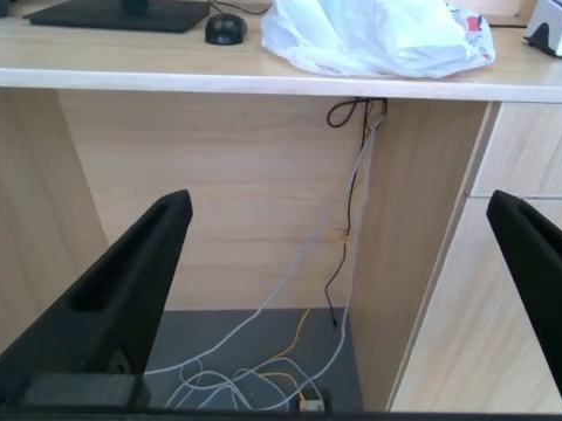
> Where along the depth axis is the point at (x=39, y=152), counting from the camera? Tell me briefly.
About 80.6 cm.
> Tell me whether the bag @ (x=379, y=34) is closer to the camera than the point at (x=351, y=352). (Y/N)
Y
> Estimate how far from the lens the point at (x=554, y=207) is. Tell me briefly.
About 50.7 cm from the camera.
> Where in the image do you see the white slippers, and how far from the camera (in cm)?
I'd need a view that shows the white slippers, and this one doesn't.
